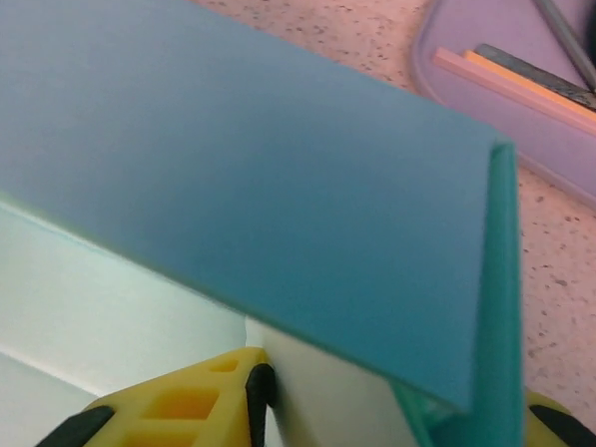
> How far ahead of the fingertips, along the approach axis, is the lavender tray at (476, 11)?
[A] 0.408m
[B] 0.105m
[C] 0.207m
[C] 0.207m
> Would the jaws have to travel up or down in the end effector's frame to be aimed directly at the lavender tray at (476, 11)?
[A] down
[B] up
[B] up
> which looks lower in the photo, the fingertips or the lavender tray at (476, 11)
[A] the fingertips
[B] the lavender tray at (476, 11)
[A] the fingertips
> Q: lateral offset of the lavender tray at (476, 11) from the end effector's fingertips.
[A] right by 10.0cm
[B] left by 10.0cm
[A] right by 10.0cm
